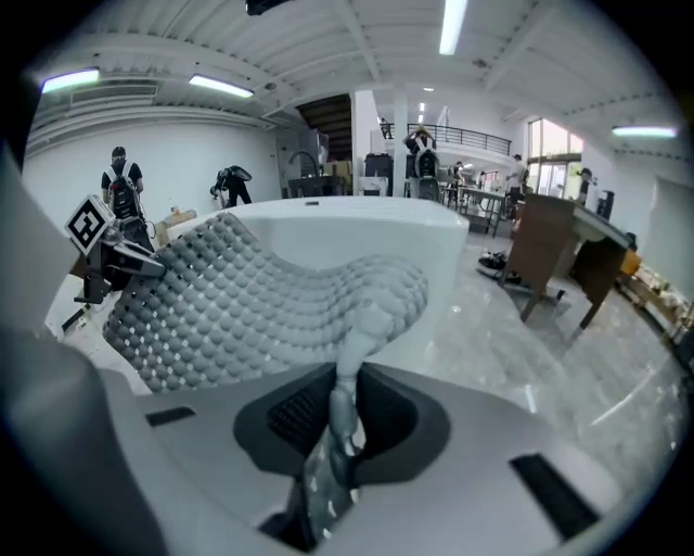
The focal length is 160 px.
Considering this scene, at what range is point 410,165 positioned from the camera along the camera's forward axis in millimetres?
2409

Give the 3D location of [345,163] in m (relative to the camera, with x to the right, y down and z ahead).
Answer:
(-0.089, -2.169, 2.777)

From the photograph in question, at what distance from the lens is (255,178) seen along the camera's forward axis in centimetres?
351.6

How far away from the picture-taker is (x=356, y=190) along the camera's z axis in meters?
3.189

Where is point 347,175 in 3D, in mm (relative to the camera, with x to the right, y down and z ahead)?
(-48, -1976, 2902)

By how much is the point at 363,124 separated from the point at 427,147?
200.2 centimetres

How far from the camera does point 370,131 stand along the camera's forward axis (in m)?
3.221

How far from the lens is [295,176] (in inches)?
175.75

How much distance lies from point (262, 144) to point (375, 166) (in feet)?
10.304

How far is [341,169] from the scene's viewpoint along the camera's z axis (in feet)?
9.399

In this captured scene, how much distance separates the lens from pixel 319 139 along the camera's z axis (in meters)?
2.850

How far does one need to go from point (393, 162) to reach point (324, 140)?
5.388ft

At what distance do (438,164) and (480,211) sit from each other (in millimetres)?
1424

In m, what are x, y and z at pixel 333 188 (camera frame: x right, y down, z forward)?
(-0.298, -1.588, 2.734)

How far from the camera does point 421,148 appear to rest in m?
1.771

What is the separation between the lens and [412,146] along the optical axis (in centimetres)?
187.8
